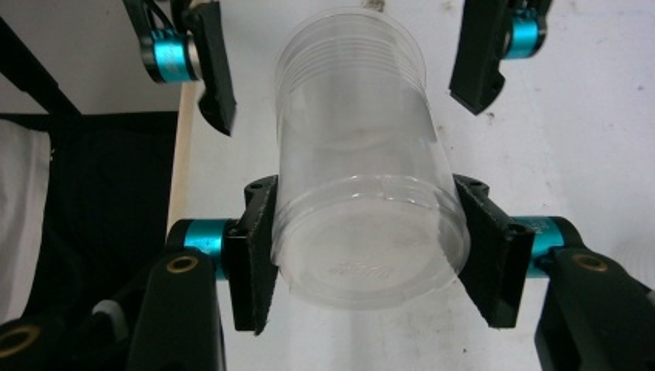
Prompt: The cup at (363, 155) is how far from the camera? Reply in plain English.
Response: About 8.4cm.

Prompt: closer to camera: the point at (598, 155) or the point at (390, 258)? Reply in plain English.
Response: The nearer one is the point at (390, 258).

Prompt: Between the point at (223, 116) and the point at (547, 144), which is nearer the lens? Reply in plain English.
Response: The point at (223, 116), it seems.

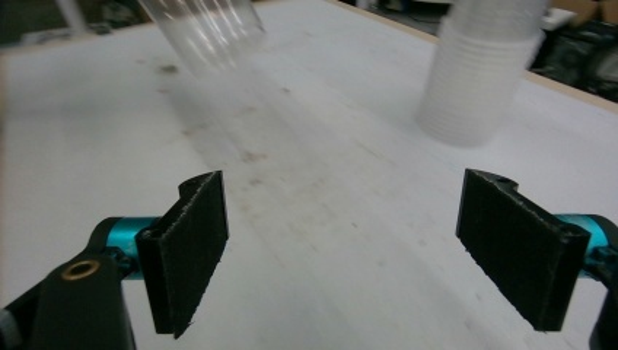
Prompt: The point at (57, 253) is how far from the camera? Reply in plain English.
Response: About 19.9cm.

Prompt: closer to camera: the point at (556, 200) or the point at (200, 232)? Reply in plain English.
Response: The nearer one is the point at (200, 232).

Prompt: Between the point at (319, 226) and the point at (509, 220), which is nearer the lens? Reply in plain English.
Response: The point at (509, 220), it seems.

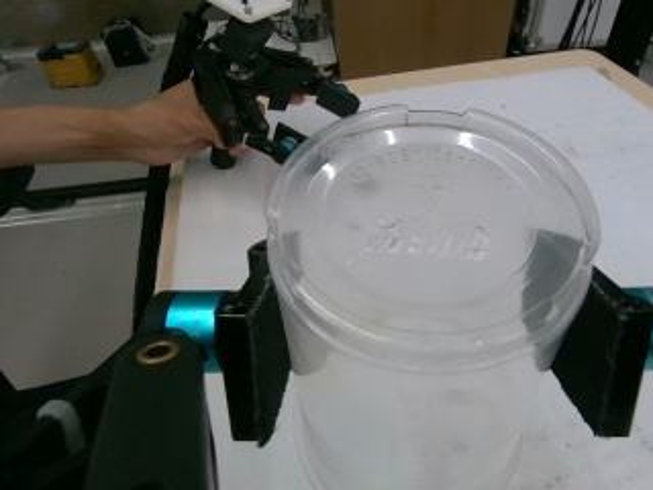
Prompt: The point at (292, 45) is how far from the camera? Reply in plain English.
Response: About 208.2cm.

Prompt: closer to camera: the point at (566, 86) or the point at (558, 21)? Reply in plain English.
Response: The nearer one is the point at (566, 86).

Prompt: Between the point at (23, 156) and the point at (325, 62), which is nearer the lens? Reply in plain English.
Response: The point at (23, 156), it seems.

